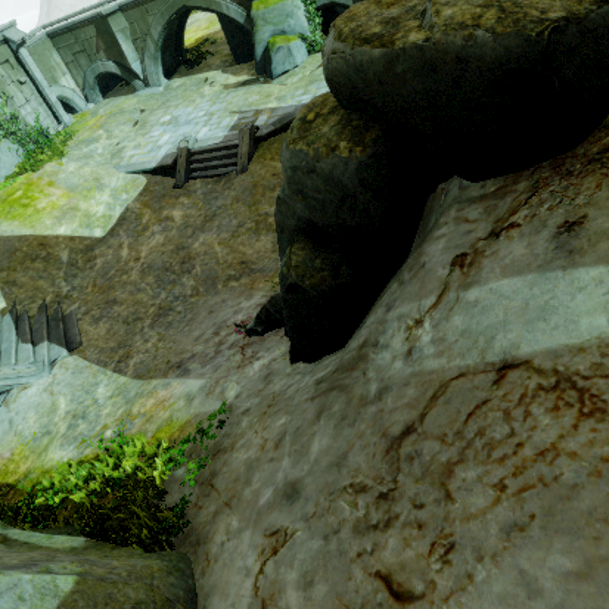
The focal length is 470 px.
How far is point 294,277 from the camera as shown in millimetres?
5663

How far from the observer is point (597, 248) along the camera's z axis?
11.7 ft

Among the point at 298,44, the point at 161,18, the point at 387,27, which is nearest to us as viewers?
the point at 387,27

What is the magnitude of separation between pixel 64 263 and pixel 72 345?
4.58m

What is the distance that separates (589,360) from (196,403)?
7042 mm

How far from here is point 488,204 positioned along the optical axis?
4555 mm

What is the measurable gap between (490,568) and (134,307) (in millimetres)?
13478

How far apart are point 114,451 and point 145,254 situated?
9.21 meters

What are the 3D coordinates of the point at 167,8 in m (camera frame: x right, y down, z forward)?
(-7.31, -15.80, 23.36)

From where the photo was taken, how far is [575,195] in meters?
3.96

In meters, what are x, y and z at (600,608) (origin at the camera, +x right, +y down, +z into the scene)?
(1.36, 1.40, 2.50)

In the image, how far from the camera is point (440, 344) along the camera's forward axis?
163 inches

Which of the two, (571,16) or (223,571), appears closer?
(571,16)

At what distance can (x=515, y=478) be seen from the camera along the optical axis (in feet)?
10.2

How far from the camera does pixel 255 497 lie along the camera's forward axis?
16.6 ft

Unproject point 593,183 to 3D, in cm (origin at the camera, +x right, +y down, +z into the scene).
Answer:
(222, -96, 391)

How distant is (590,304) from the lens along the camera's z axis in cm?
337

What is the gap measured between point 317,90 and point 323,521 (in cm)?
1901

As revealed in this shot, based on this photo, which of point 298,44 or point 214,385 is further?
point 298,44

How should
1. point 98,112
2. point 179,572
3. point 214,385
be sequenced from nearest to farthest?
point 179,572 < point 214,385 < point 98,112

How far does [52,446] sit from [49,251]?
915 cm

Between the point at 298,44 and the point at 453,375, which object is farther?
the point at 298,44

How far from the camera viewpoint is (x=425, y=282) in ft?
15.5
